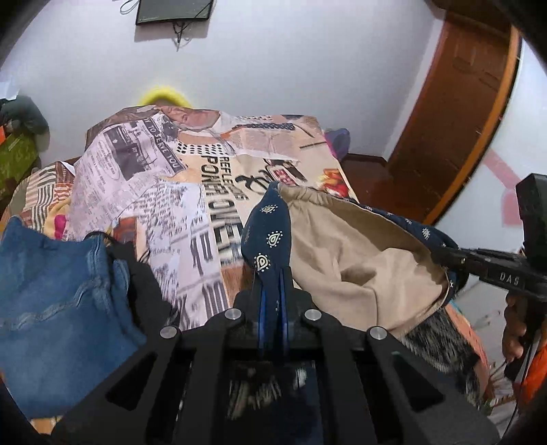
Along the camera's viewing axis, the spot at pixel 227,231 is 11.1 inches out.
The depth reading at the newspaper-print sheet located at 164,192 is 13.1 inches.
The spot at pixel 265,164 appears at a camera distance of 20.6 inches.
